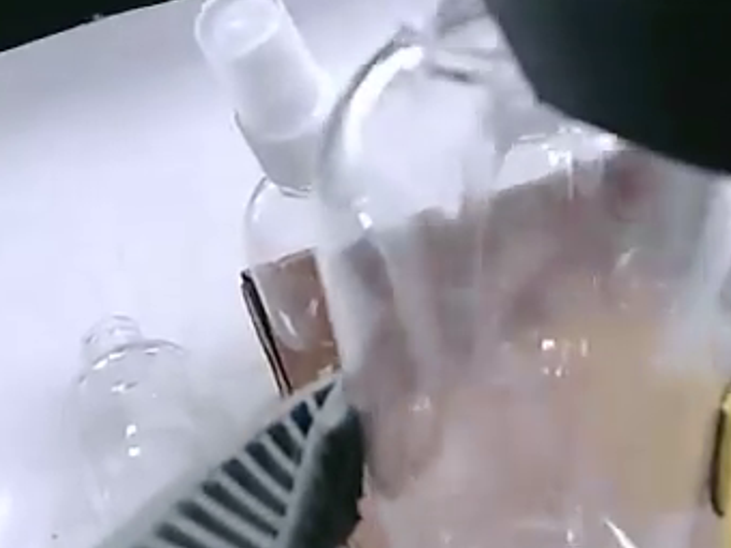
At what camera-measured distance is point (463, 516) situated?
120 millimetres

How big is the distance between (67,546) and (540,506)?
0.17 metres

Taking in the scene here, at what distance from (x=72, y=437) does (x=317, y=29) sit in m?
0.17

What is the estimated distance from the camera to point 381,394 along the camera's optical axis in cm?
11.7

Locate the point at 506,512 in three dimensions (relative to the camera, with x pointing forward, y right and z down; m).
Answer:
(0.119, 0.017, 0.028)

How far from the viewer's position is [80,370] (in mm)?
282

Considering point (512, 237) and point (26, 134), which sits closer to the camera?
point (512, 237)

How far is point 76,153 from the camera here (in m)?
0.33

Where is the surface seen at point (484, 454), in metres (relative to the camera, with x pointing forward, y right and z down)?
(0.115, 0.014, 0.021)

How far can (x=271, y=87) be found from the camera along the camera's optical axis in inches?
7.69

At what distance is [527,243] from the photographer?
10.6cm

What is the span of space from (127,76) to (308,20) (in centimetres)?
6.9

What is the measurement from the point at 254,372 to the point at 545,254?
181 millimetres

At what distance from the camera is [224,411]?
271mm

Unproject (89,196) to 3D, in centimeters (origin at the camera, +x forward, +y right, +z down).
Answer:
(31.8, -8.8, -2.5)

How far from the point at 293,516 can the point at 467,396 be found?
0.081 ft

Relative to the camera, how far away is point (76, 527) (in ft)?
0.84

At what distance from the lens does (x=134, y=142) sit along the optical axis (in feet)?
1.08

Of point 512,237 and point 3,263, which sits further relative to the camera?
point 3,263
